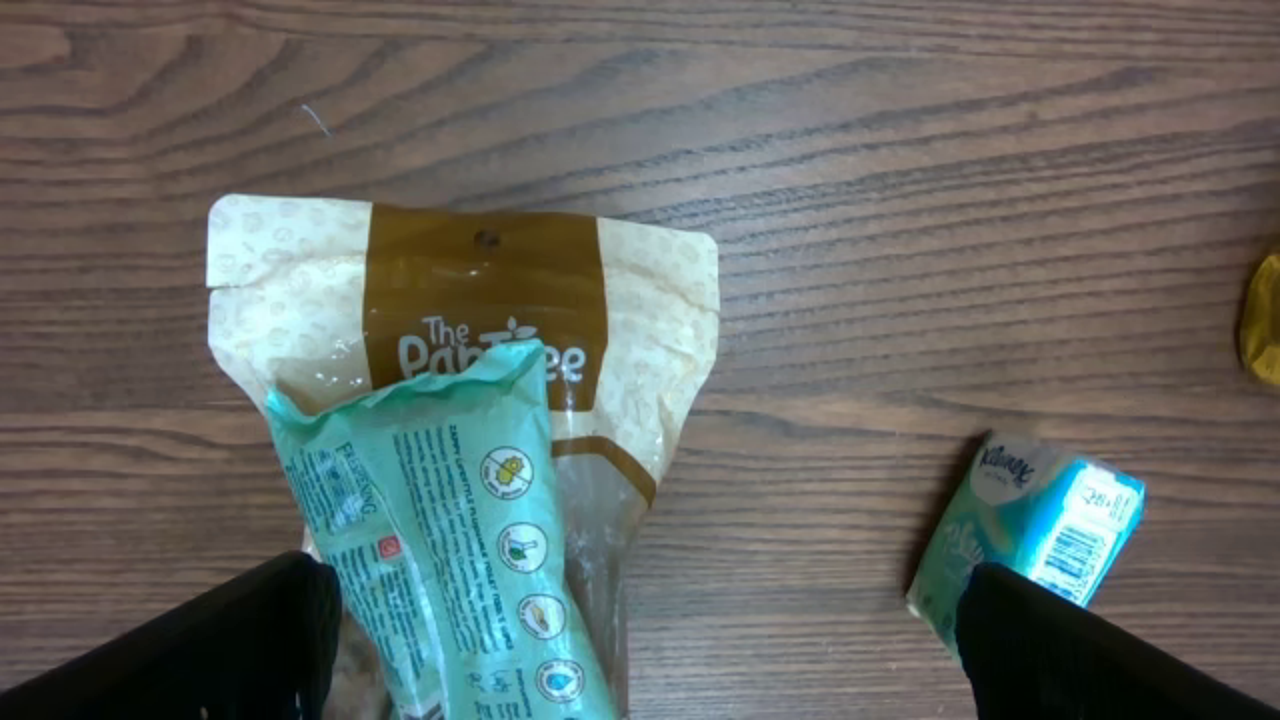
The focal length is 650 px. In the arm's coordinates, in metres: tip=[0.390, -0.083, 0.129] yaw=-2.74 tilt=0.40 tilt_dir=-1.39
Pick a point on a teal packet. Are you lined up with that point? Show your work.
Teal packet: pixel (433, 531)
Spot straight below the gripper: (606, 449)
Offset right in the image ≈ -0.044 m
Offset up in the image ≈ -0.014 m
Image right, in the arm's axes = (cos(yaw), sin(yaw)) = (cos(-2.74), sin(-2.74)) = (-0.920, -0.391)
Image up, in the arm's axes = (-sin(yaw), cos(yaw)) = (0.391, -0.920)
Move = offset right · image right + offset up · image up = -0.044 · (-0.920, -0.391) + (-0.014) · (0.391, -0.920) = (0.035, 0.030) m
Goal = tip + move = (0.390, -0.083) + (0.035, 0.030) = (0.425, -0.053) m
Distance to move = √(0.035² + 0.030²) = 0.046 m
Lined up (within 0.02 m)? 0.046 ≥ 0.02, so no
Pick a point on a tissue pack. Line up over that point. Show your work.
Tissue pack: pixel (1031, 525)
Spot straight below the gripper: (606, 449)
Offset right in the image ≈ 0.129 m
Offset up in the image ≈ -0.021 m
Image right, in the arm's axes = (cos(yaw), sin(yaw)) = (cos(-2.74), sin(-2.74)) = (-0.920, -0.391)
Image up, in the arm's axes = (-sin(yaw), cos(yaw)) = (0.391, -0.920)
Move = offset right · image right + offset up · image up = 0.129 · (-0.920, -0.391) + (-0.021) · (0.391, -0.920) = (-0.127, -0.031) m
Goal = tip + move = (0.390, -0.083) + (-0.127, -0.031) = (0.263, -0.114) m
Distance to move = √((-0.127)² + (-0.031)²) = 0.131 m
Lined up already (within 0.02 m)? 0.131 ≥ 0.02, so no
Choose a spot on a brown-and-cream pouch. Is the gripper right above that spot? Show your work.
Brown-and-cream pouch: pixel (481, 301)
Spot straight below the gripper: (606, 449)
Offset right in the image ≈ -0.036 m
Offset up in the image ≈ 0.045 m
Image right, in the arm's axes = (cos(yaw), sin(yaw)) = (cos(-2.74), sin(-2.74)) = (-0.920, -0.391)
Image up, in the arm's axes = (-sin(yaw), cos(yaw)) = (0.391, -0.920)
Move = offset right · image right + offset up · image up = -0.036 · (-0.920, -0.391) + 0.045 · (0.391, -0.920) = (0.051, -0.027) m
Goal = tip + move = (0.390, -0.083) + (0.051, -0.027) = (0.441, -0.110) m
Distance to move = √(0.051² + (-0.027)²) = 0.058 m
Lined up (within 0.02 m)? 0.058 ≥ 0.02, so no
